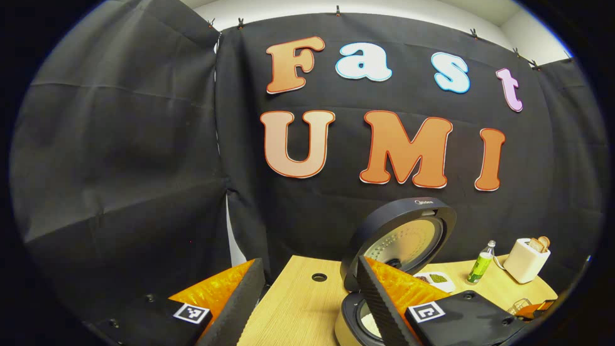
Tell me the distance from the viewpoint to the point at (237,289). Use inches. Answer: 3.7 inches
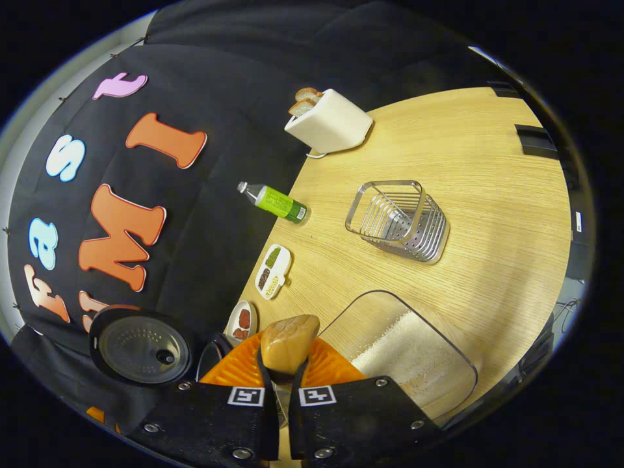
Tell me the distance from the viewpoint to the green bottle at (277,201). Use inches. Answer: 19.7 inches
